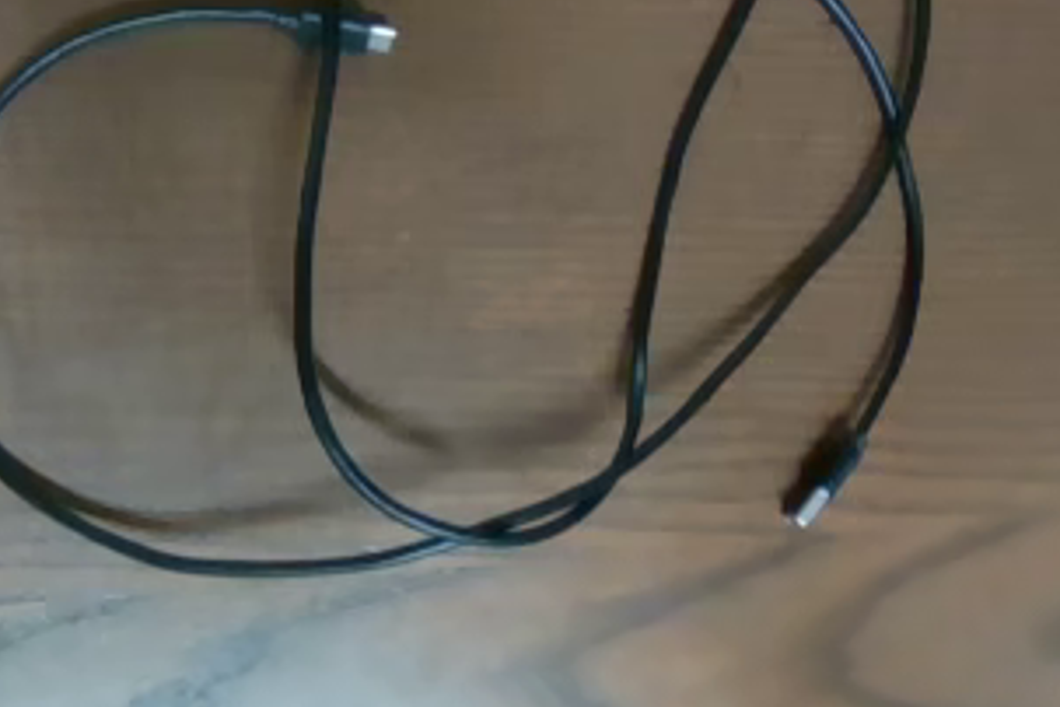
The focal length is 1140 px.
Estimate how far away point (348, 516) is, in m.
0.334
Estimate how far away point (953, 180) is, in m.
0.375
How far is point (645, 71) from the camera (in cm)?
34.4
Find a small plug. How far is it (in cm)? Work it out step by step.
Pixel: (827, 467)
Edge pixels: (788, 516), (856, 435)
Apparent size = √((856 - 788)² + (516 - 435)²) = 106 px
True size ≈ 3.3 cm
Distance = focal length · true size / apparent size = 1140 · 3.3 / 106 = 35.5 cm
